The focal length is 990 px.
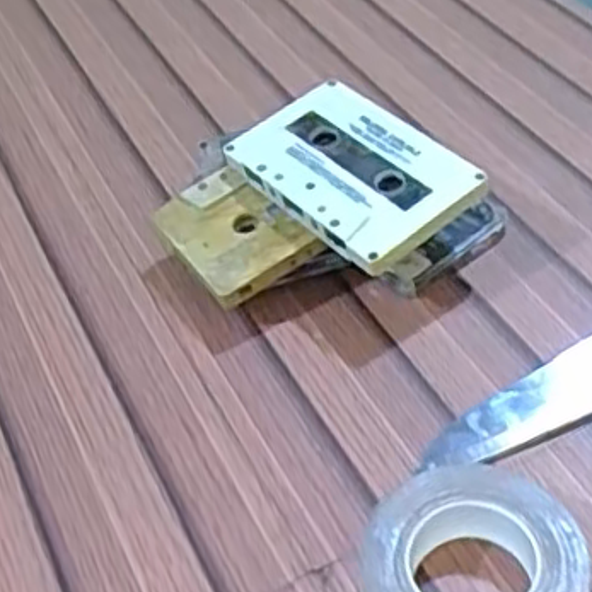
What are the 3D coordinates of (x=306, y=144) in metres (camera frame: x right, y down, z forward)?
(0.005, -0.065, 0.425)

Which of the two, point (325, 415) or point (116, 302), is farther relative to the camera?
point (116, 302)

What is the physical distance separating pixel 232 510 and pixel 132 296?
0.419 ft

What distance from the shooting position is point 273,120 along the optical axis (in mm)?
437

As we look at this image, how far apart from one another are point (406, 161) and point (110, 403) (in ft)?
0.503

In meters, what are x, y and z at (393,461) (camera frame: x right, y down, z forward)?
(0.035, 0.059, 0.351)

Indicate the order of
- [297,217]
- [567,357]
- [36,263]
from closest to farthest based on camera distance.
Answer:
[567,357]
[297,217]
[36,263]

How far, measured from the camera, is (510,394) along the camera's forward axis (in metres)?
0.362

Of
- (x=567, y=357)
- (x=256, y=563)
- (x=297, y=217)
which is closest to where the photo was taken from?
(x=256, y=563)

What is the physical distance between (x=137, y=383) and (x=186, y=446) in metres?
0.041

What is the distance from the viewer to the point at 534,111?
51.4cm

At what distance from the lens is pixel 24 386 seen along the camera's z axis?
40.0cm

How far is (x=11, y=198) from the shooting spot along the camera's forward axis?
0.499 metres

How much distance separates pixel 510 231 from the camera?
430mm

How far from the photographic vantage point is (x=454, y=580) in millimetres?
316

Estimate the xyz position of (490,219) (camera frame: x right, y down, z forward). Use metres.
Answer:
(0.085, -0.034, 0.428)

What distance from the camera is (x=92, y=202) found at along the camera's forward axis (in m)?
0.488

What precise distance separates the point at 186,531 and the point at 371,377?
0.091m

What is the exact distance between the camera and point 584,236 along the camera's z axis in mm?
422

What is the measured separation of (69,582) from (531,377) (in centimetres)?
17.8

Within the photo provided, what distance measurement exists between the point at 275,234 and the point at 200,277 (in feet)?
0.115

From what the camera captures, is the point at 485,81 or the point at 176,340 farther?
the point at 485,81
